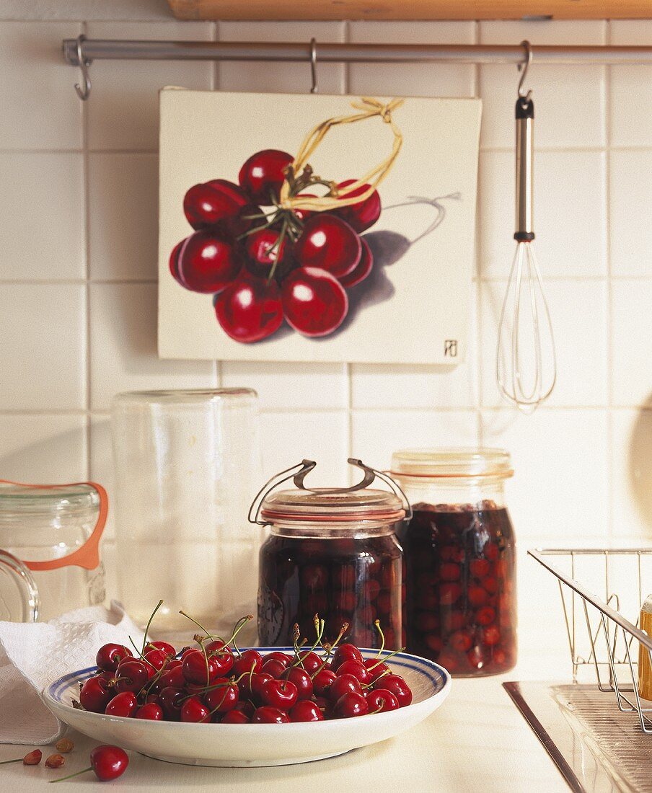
- If you measured from the camera, would the jar lid near (333, 505) or the white ceramic dish near (255, 736) be closer? Answer in a sentence.
- Of the jar lid near (333, 505) and the white ceramic dish near (255, 736), the shallower in depth is the white ceramic dish.
- how long the clear glass canister near (187, 505) is? Answer in a sentence.
- The actual length of the clear glass canister near (187, 505) is close to 19.6cm.
- Sanity check: how long is the jar lid near (333, 505) really? Answer in a sentence.
- From one end to the other, the jar lid near (333, 505) is roughly 10.6cm.
